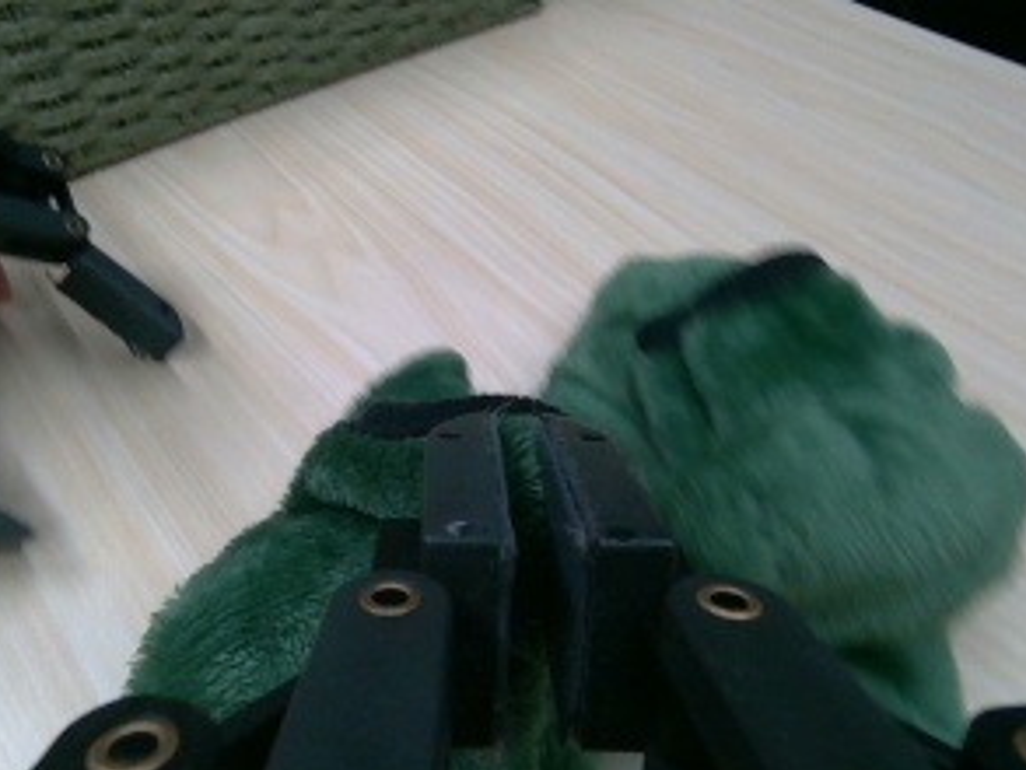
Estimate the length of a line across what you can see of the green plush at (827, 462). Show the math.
Actual size ≈ 12.6 cm
Edge pixels: (599, 293), (990, 583)
Size in the image = √((990 - 599)² + (583 - 293)²) = 487 px
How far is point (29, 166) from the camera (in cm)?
23.4
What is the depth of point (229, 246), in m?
0.300
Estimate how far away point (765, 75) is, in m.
0.379
